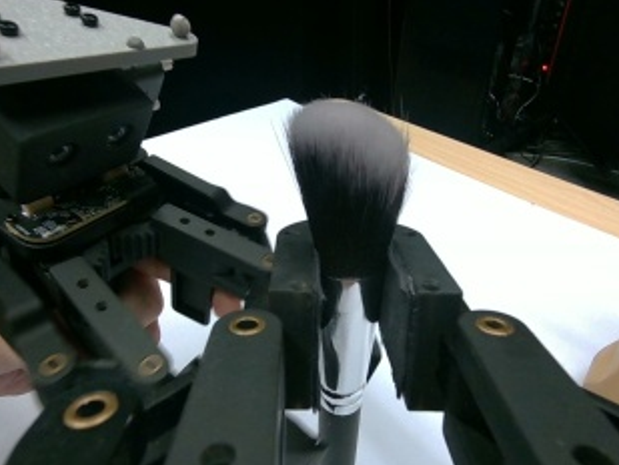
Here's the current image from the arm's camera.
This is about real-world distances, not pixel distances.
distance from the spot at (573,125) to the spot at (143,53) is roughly 208.2 cm
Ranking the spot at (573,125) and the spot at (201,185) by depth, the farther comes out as the spot at (573,125).
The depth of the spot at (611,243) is 35.3 cm.
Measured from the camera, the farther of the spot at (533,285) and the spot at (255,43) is the spot at (255,43).
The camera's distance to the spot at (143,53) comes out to 13.4 cm.
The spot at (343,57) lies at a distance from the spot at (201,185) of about 150.0 cm.
